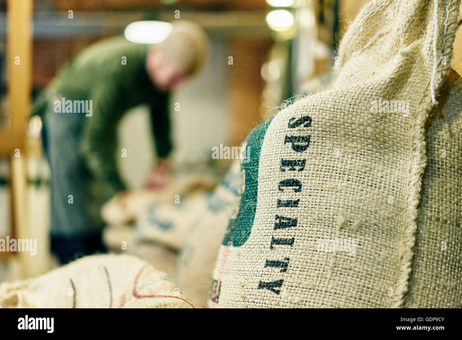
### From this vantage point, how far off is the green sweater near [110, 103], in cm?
253.6 cm

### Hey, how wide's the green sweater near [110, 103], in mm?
590 mm

